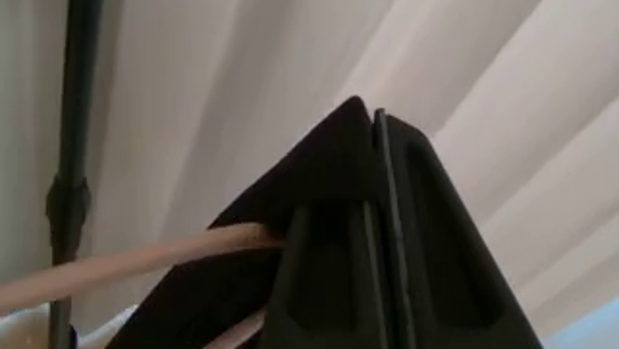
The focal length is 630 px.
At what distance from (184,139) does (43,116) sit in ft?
0.562

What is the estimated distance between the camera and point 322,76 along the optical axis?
0.716 m

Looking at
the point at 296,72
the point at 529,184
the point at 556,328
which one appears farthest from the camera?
the point at 556,328

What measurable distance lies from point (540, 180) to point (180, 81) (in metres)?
0.548

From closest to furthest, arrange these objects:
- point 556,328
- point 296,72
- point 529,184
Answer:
point 296,72 → point 529,184 → point 556,328

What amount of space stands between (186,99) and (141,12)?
0.143m

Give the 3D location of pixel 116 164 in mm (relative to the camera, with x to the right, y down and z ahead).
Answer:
(-266, -13, 863)

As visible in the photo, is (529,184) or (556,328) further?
(556,328)

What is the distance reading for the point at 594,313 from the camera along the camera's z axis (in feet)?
3.917

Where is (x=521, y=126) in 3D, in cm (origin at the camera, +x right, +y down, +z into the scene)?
(27.6, -6.3, 80.0)

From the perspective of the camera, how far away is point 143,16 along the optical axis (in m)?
0.614

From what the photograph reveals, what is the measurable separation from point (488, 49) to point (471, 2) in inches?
2.96

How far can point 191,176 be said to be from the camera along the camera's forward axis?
902 millimetres

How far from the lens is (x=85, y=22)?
13.66 inches

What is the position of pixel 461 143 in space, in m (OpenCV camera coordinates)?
(0.203, -0.041, 0.823)

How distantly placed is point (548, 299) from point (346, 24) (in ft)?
3.010

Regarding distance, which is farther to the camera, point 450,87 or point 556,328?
point 556,328

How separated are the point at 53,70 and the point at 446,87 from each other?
0.446 metres

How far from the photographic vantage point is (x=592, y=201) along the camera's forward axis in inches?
38.49

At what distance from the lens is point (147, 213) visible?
1005 mm

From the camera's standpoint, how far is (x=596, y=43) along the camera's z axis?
2.167 feet

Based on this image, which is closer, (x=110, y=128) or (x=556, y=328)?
(x=110, y=128)

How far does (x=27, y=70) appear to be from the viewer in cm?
66.8
